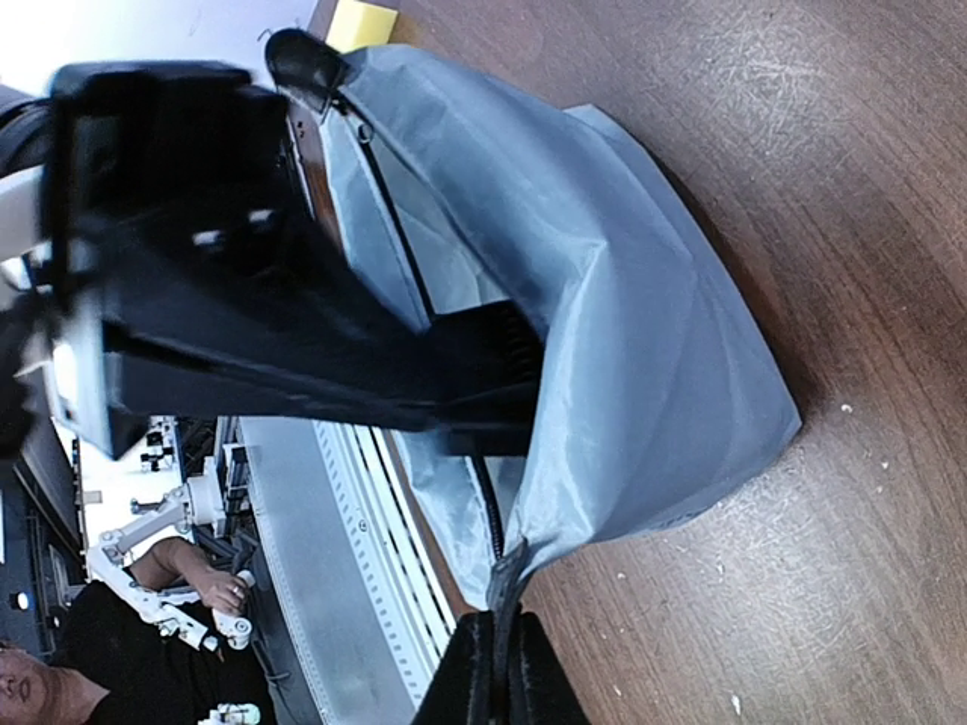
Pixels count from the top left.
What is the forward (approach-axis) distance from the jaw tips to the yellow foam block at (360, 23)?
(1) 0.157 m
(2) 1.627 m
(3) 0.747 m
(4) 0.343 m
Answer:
4
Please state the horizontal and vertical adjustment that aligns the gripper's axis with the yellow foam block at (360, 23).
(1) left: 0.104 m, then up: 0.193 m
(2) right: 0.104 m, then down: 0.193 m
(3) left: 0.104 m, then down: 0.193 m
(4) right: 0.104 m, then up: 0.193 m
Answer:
1
